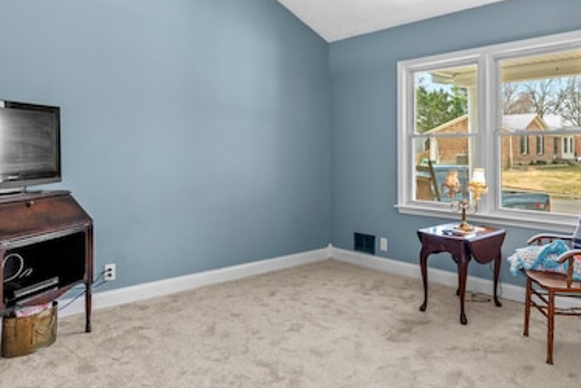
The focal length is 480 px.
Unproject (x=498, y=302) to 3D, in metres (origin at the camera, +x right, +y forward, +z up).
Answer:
(1.57, 3.61, -0.81)

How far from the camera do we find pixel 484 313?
11.3ft

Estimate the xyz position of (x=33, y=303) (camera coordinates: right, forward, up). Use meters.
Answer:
(-1.39, 2.77, -0.58)

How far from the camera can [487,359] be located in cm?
269

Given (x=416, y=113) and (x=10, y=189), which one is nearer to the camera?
(x=10, y=189)

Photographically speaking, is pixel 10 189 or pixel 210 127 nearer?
pixel 10 189

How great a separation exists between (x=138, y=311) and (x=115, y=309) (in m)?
0.18

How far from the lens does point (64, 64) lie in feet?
11.3

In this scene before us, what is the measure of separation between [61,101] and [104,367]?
1.85 metres

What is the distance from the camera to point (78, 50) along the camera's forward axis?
351 cm

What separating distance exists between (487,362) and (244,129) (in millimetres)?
2842

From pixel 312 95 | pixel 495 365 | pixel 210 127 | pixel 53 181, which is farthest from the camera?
pixel 312 95

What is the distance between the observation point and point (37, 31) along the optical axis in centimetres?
333

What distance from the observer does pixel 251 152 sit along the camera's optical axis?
15.0 ft

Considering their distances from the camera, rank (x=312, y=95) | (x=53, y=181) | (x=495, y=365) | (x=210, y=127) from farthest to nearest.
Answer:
(x=312, y=95)
(x=210, y=127)
(x=53, y=181)
(x=495, y=365)

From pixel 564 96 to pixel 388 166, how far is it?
1703mm

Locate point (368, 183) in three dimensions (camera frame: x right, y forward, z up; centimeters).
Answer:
(80, 486, 12)

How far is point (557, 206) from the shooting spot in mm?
3583

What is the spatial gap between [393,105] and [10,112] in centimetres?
316

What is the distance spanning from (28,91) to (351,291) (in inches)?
112

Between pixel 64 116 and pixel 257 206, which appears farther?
pixel 257 206

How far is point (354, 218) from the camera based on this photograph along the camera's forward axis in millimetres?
5022

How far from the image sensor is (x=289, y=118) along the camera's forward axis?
15.9 ft
